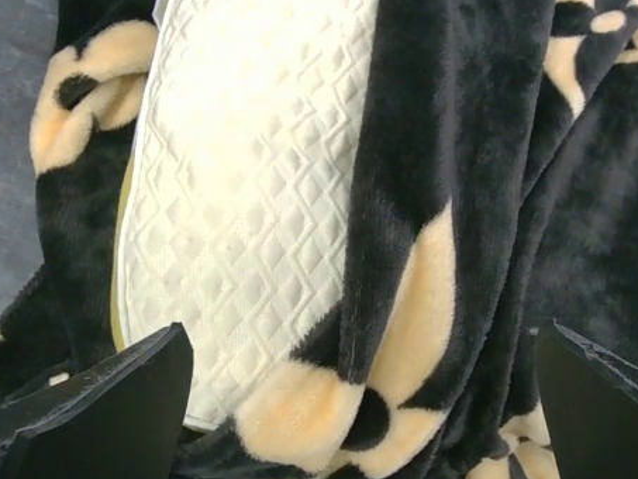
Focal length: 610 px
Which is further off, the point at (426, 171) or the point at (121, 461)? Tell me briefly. The point at (426, 171) is further.
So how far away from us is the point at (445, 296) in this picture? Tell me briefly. Approximately 9.4 inches.
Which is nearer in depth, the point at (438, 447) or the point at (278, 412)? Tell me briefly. Should be the point at (278, 412).
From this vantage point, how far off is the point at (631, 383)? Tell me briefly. 3.8 inches.
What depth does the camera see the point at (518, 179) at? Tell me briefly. Approximately 10.3 inches.
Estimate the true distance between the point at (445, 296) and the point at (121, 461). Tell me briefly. The distance is about 6.2 inches.
